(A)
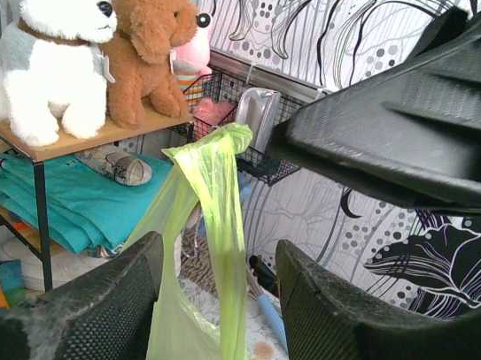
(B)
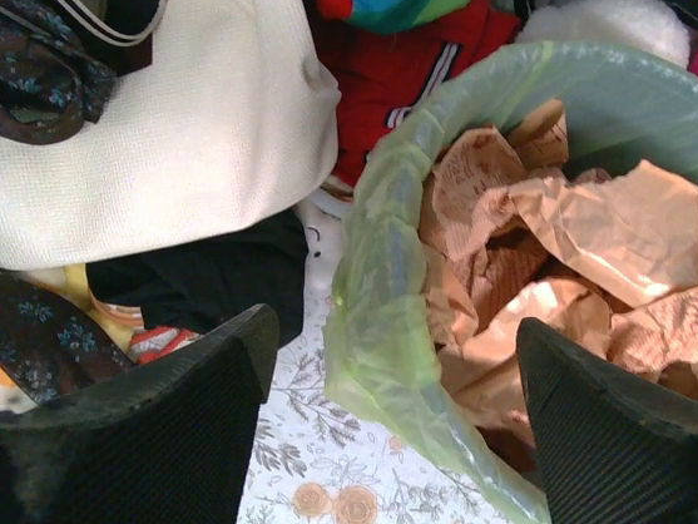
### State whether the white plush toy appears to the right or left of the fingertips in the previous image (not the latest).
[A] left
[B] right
A

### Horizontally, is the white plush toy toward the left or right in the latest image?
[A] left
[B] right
B

